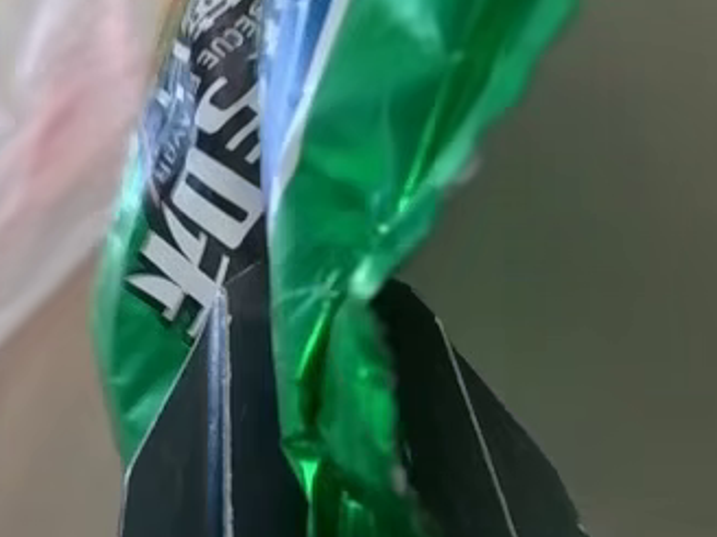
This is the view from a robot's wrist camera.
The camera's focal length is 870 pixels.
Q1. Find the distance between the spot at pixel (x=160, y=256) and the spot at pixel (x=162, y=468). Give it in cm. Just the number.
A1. 6.3

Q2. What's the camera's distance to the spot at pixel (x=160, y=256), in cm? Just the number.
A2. 12.5

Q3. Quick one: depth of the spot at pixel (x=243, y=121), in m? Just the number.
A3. 0.112

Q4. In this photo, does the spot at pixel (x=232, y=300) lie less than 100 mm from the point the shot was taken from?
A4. Yes.

